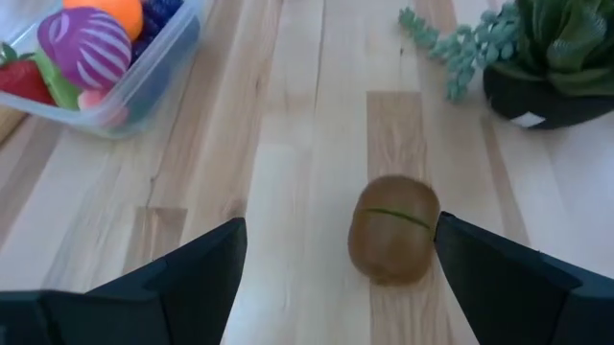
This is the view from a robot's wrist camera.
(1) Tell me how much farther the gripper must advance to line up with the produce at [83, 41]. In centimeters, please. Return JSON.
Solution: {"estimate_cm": 11.0}
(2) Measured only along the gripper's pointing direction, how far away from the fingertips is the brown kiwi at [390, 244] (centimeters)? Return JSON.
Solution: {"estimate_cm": 4.5}
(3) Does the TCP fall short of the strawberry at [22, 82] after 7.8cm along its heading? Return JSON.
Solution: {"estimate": true}
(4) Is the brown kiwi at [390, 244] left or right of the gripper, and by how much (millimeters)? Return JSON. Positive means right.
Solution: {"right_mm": 32}
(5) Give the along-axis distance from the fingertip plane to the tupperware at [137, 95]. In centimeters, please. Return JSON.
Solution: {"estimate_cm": 14.9}
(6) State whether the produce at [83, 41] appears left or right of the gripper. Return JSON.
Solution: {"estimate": "left"}
